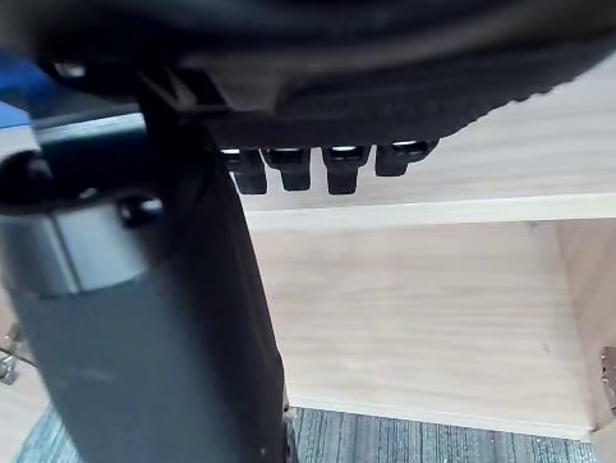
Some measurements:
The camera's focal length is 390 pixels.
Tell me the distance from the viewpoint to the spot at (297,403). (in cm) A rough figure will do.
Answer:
Roughly 52 cm.
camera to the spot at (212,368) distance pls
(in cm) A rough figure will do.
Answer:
Roughly 5 cm.
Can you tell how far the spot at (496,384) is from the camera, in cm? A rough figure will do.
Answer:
Roughly 48 cm.
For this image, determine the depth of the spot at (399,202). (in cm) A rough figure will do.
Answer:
Roughly 17 cm.
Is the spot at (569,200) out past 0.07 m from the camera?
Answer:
Yes.
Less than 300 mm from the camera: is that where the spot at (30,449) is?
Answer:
No.
